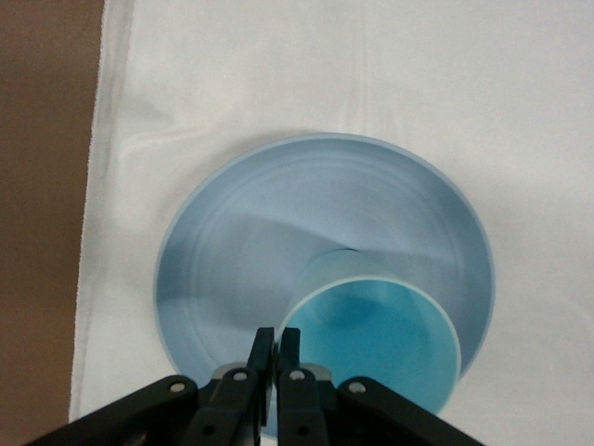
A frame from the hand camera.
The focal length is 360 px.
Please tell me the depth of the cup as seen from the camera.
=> The cup sits about 19.7cm away.
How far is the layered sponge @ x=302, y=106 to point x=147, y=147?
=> There isn't a layered sponge in this view.
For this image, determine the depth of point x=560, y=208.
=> The depth is 21.8cm.
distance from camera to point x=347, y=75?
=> Point x=347, y=75 sits about 19.5cm away.
